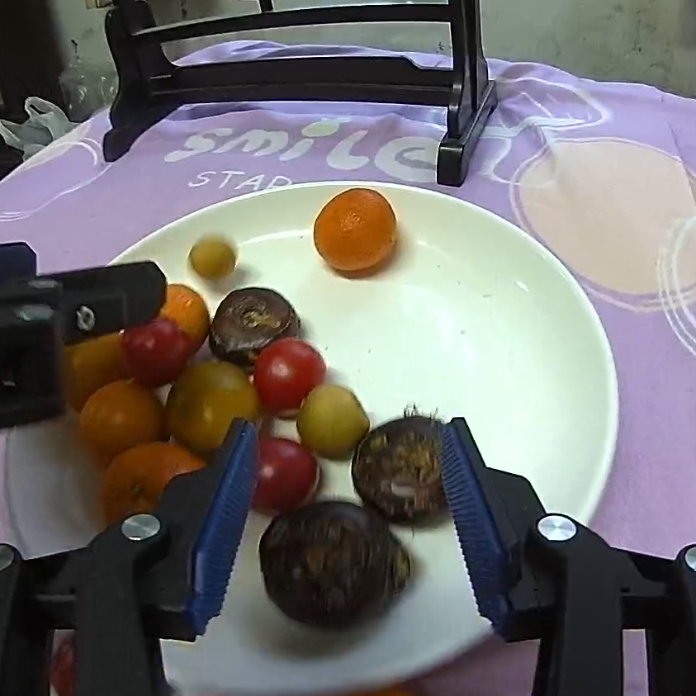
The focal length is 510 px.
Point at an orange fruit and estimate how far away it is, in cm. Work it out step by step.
Location: (355, 229)
Opposite edges: (317, 250), (393, 212)
Size in the image = sqrt((393 - 317)^2 + (250 - 212)^2) = 85 px
Physical size ≈ 4.3 cm
Depth = focal length * physical size / size in the image = 510 * 4.3 / 85 = 25.8 cm
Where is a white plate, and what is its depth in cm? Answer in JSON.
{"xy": [474, 323], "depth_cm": 23.3}
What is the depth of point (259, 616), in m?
0.145
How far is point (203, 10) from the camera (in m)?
1.058
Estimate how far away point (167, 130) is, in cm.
48.2
